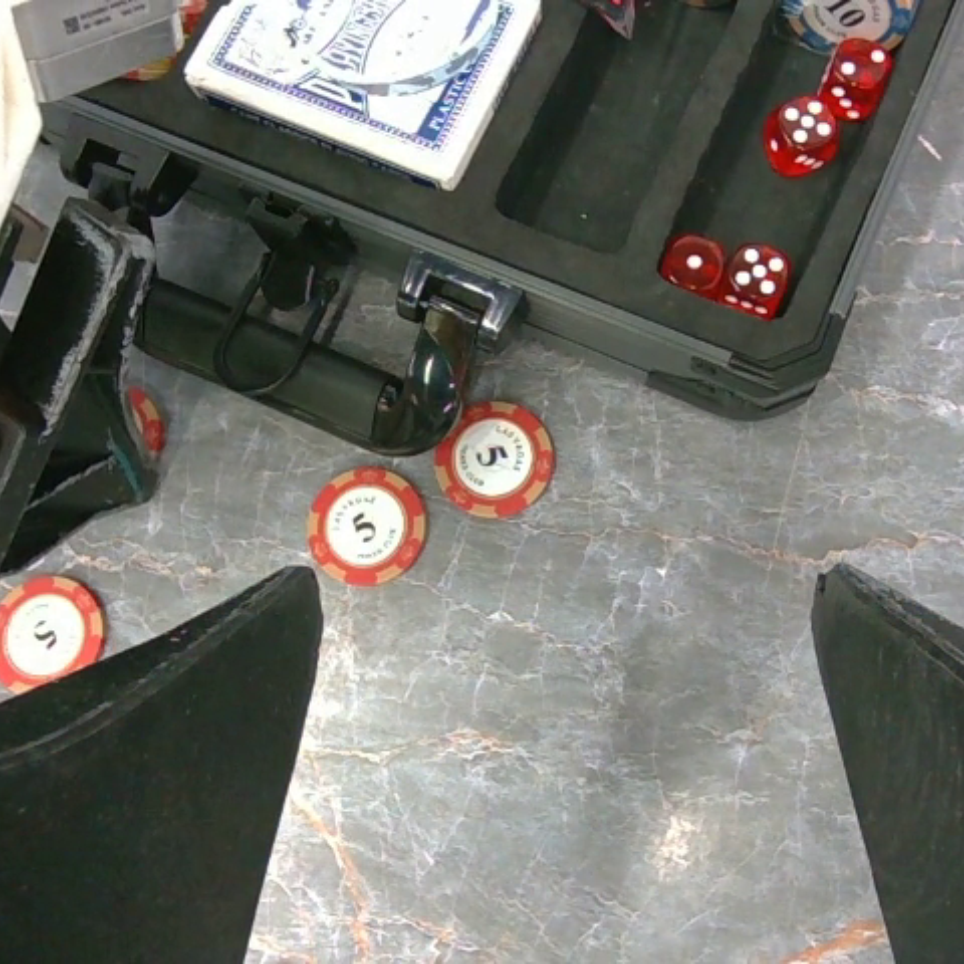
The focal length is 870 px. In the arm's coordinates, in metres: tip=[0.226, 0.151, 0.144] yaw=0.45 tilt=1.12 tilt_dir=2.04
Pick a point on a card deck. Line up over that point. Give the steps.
Card deck: pixel (366, 51)
Where the gripper would land: (588, 632)
Error right in the image ≈ -0.063 m
Error up in the image ≈ 0.167 m
Image right, in the arm's axes = (cos(yaw), sin(yaw)) = (cos(0.45), sin(0.45)) = (0.900, 0.435)
Image up, in the arm's axes = (-sin(yaw), cos(yaw)) = (-0.435, 0.900)
Move = error right × image right + error up × image up = -0.063 × (0.900, 0.435) + 0.167 × (-0.435, 0.900) = (-0.129, 0.123) m
Target = tip + move = (0.226, 0.151) + (-0.129, 0.123) = (0.097, 0.274) m
Distance to move = √((-0.129)² + 0.123²) = 0.178 m
Lined up before the move (within 0.02 m)? 0.178 ≥ 0.02, so no
